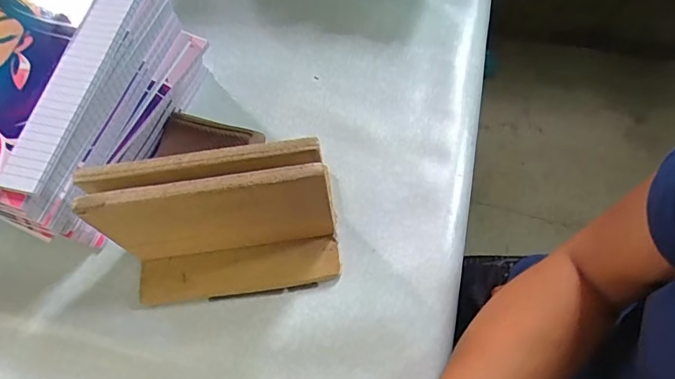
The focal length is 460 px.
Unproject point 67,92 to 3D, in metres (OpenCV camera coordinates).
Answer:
(-0.184, -0.066, 0.315)

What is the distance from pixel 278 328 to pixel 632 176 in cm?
131.9

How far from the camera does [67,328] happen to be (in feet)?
1.183

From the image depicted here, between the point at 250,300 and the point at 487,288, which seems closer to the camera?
the point at 250,300

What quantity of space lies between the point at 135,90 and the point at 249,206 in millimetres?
150

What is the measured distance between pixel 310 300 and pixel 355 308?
0.035 metres

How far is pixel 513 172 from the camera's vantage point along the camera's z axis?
4.477 feet

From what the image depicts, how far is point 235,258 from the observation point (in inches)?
14.55

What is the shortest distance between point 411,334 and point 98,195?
0.235 m

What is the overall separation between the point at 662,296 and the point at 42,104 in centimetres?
40.0

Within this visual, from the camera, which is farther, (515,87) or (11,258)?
(515,87)

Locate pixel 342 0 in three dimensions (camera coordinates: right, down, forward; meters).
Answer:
(0.005, -0.200, 0.487)

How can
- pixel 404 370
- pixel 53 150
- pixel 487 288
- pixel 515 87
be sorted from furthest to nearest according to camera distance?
pixel 515 87 > pixel 487 288 > pixel 404 370 > pixel 53 150

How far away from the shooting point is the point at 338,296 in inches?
14.17

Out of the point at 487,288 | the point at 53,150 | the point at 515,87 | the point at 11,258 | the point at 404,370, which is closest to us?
the point at 53,150

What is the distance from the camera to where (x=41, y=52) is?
1.082 ft

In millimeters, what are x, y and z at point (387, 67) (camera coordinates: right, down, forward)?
(49, -121, 458)

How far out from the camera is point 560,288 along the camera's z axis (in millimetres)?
316

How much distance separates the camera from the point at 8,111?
1.019 feet

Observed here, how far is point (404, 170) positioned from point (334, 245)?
0.311 feet

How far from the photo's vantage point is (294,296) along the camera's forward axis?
36.2 centimetres

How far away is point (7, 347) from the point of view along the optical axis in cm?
35.6

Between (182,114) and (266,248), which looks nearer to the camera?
(266,248)
